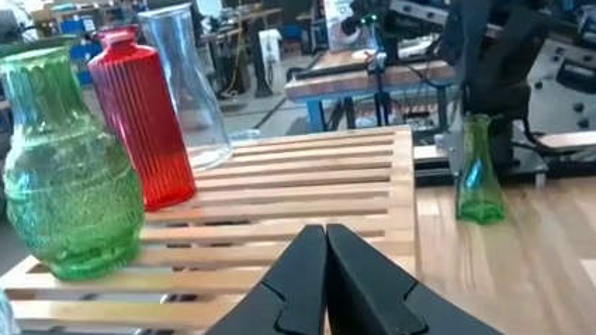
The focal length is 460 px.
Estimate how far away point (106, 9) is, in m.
5.025
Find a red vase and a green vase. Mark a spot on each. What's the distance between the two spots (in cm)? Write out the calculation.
Red vase: at (125, 66), depth: about 31.6 cm
Green vase: at (69, 178), depth: about 24.2 cm
Offset across the image: about 7.6 cm
Depth offset = 31.6 - 24.2 = 7.4 cm
Total distance = sqrt(offset across the image^2 + depth offset^2) = sqrt(7.6^2 + 7.4^2) = 10.6 cm
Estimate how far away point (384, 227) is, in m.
0.261
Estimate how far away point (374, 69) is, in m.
1.662
